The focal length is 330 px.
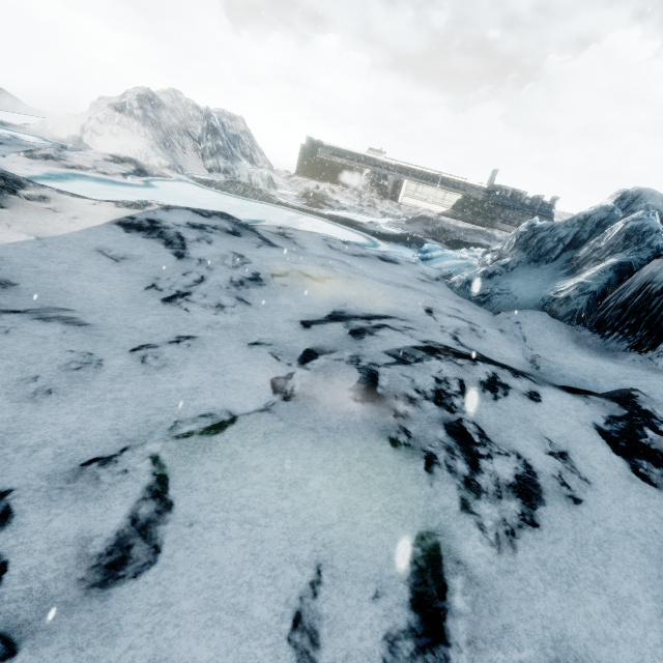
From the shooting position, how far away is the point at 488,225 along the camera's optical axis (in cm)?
4134

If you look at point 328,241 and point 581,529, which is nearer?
point 581,529

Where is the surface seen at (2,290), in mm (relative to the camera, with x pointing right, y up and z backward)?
(-5345, 665, -5387)

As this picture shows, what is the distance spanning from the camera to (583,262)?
1083 cm

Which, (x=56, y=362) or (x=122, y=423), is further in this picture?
(x=56, y=362)

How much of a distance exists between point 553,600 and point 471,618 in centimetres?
91

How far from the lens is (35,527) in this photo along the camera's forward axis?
8.08ft

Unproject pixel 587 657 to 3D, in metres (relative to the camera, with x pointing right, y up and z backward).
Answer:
(2.01, -2.55, -2.60)

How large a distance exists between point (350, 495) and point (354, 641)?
1200 millimetres

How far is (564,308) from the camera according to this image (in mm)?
9883

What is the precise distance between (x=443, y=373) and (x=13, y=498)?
17.4 ft

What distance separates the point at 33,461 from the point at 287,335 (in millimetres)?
3955

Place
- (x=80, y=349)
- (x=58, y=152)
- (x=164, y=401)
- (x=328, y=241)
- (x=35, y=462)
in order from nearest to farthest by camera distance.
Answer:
1. (x=35, y=462)
2. (x=164, y=401)
3. (x=80, y=349)
4. (x=328, y=241)
5. (x=58, y=152)

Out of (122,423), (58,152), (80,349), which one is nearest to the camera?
(122,423)

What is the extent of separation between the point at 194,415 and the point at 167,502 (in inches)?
43.0

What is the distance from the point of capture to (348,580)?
9.00 ft

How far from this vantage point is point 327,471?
3.69 metres

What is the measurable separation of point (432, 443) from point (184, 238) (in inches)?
336

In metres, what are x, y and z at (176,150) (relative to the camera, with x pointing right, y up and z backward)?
(-13.09, 15.28, -28.02)

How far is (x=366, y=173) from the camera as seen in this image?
136 feet

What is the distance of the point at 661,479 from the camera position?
467cm

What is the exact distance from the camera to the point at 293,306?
789cm

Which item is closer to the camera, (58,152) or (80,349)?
(80,349)
